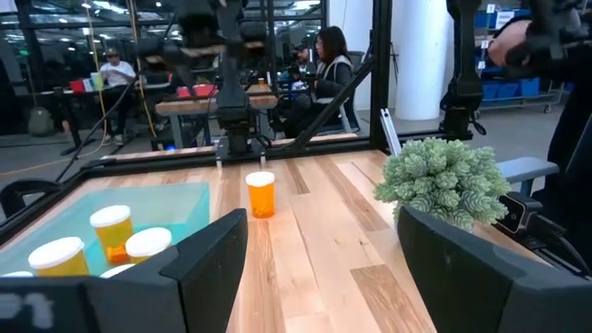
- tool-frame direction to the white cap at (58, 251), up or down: Down.
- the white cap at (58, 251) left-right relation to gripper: Left.
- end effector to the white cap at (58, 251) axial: 16 cm.
